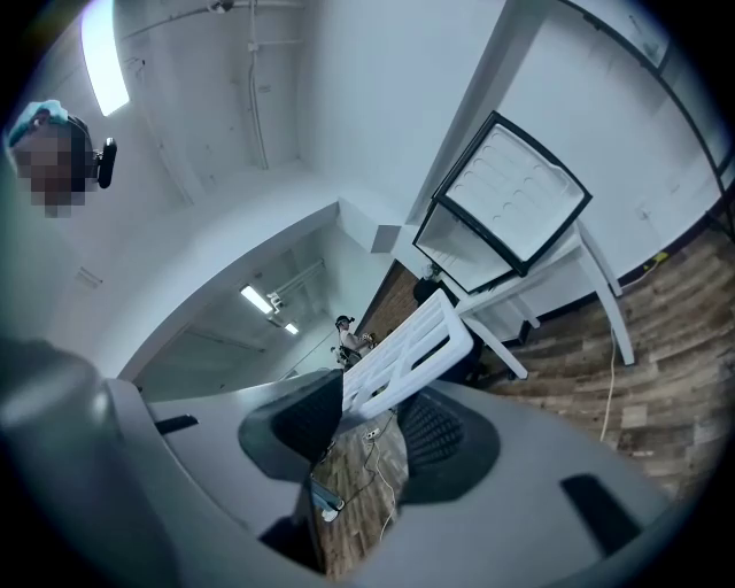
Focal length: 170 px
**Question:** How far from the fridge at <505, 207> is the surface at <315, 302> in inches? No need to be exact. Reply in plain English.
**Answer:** That's roughly 176 inches.

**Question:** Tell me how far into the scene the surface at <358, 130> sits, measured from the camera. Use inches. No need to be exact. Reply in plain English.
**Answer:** 39 inches or so.

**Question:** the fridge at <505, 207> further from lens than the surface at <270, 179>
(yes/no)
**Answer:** no

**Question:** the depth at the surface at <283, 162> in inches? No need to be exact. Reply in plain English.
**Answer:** Approximately 61 inches.

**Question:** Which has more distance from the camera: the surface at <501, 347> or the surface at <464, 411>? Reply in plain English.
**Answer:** The surface at <501, 347> is further.

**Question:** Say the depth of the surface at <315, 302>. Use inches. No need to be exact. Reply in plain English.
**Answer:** About 177 inches.

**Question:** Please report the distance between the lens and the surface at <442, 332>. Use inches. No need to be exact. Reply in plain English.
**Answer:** About 4 inches.

